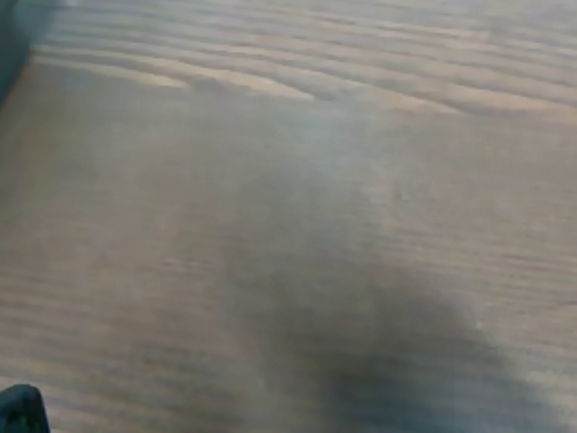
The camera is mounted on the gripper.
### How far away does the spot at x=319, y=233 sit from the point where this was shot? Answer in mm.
257 millimeters

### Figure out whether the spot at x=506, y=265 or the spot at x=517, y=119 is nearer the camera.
the spot at x=506, y=265

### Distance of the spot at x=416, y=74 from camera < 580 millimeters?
yes

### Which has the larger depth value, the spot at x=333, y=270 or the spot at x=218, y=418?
the spot at x=333, y=270

